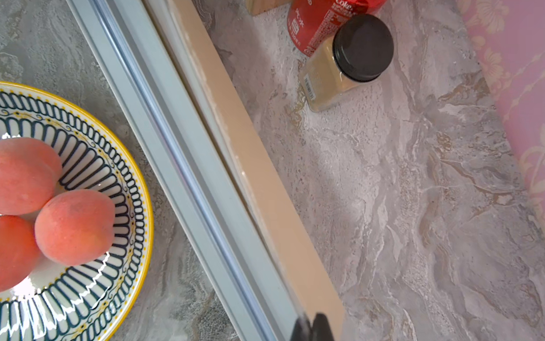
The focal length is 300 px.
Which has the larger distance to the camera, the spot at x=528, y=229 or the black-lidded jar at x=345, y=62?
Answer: spot at x=528, y=229
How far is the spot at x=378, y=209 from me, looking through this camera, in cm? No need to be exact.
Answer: 31
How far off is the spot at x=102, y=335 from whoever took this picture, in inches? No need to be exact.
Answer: 9
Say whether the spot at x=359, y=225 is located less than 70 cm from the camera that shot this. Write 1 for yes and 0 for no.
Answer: 1
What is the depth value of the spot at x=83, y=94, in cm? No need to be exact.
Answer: 27
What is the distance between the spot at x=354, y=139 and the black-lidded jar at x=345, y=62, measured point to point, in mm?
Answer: 122
